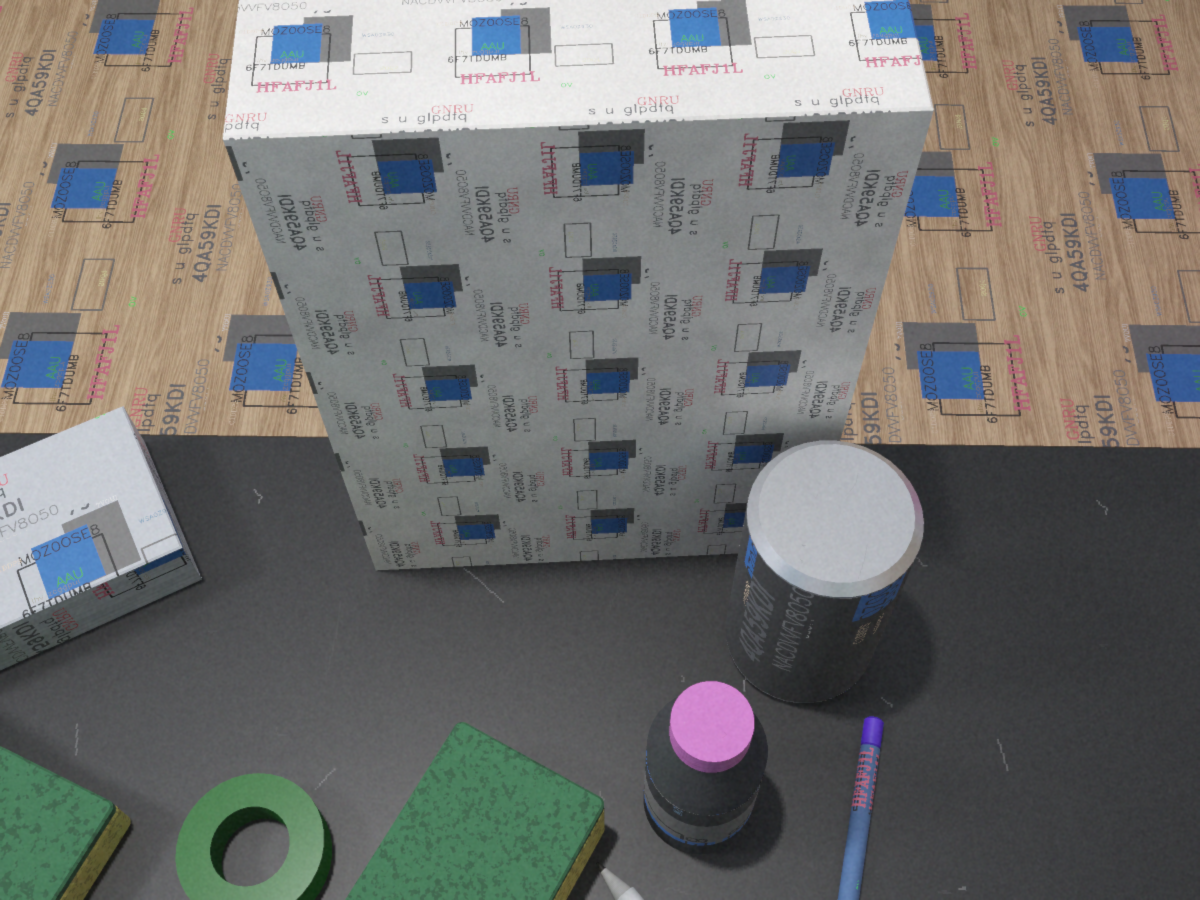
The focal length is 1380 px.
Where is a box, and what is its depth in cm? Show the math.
Position in the image: (574, 252)
Edges: (274, 285), (883, 285)
Size in pixels = 883 - 274 = 609 px
Real size ≈ 20.1 cm
Depth = focal length · real size / size in pixels = 1380 · 20.1 / 609 = 45.5 cm
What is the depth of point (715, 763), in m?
0.491
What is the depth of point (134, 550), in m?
0.606
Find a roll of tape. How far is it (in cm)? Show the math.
Position in the image: (240, 810)
Edges: (178, 836), (330, 836)
Size in pixels = 330 - 178 = 152 px
Real size ≈ 6.2 cm
Depth = focal length · real size / size in pixels = 1380 · 6.2 / 152 = 56.3 cm
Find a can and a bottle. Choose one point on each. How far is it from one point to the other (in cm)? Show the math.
Can: at (820, 568), depth ≈ 50.4 cm
Bottle: at (703, 768), depth ≈ 49.7 cm
Offset in the image plane ≈ 8.3 cm
Depth offset = 50.4 - 49.7 = 0.7 cm
Total distance = √(offset in the image plane² + depth offset²) = √(8.3² + 0.7²) = 8.3 cm
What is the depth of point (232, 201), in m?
1.809
